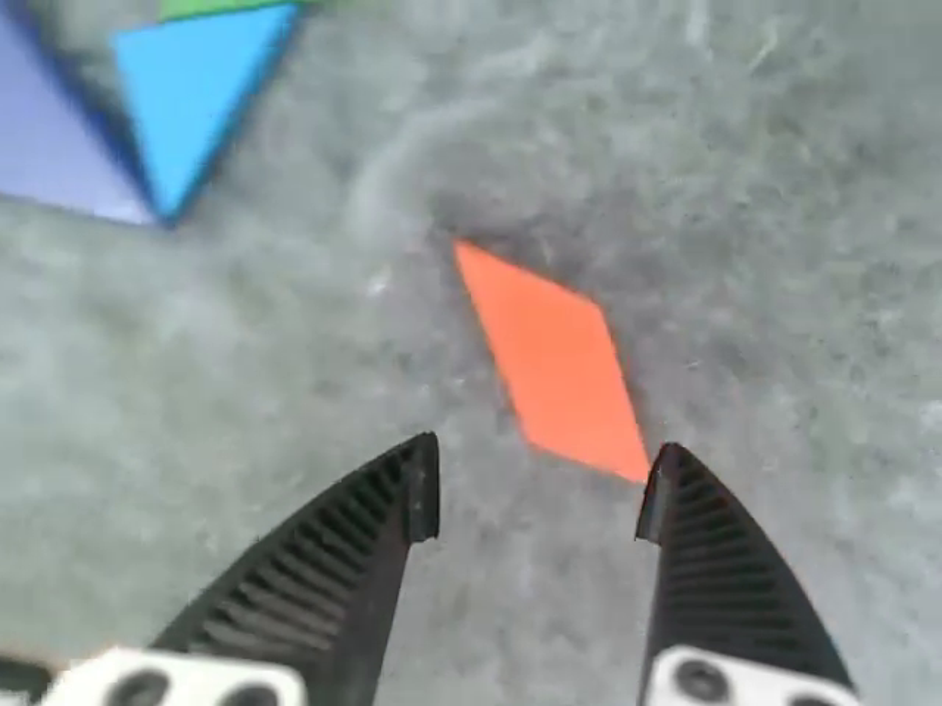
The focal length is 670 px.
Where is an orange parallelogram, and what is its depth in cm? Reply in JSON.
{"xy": [548, 334], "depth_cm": 15.9}
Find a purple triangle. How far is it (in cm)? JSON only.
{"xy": [61, 161], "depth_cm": 13.1}
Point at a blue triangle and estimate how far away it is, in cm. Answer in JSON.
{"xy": [192, 72], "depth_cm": 13.0}
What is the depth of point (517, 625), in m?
0.187
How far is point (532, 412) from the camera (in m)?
0.166
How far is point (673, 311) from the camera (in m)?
0.161
